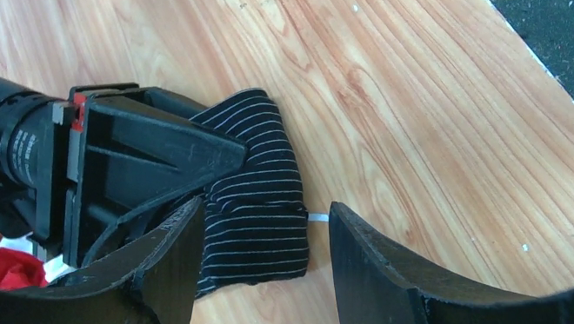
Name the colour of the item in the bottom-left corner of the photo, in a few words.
bright red
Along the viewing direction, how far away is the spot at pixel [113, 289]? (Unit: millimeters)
About 63 mm.
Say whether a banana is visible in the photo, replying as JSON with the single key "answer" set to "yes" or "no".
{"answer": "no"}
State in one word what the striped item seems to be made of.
fabric
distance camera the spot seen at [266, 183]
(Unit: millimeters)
About 184 mm.
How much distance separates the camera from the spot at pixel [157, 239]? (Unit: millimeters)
About 99 mm.
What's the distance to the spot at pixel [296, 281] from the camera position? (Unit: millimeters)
About 199 mm.
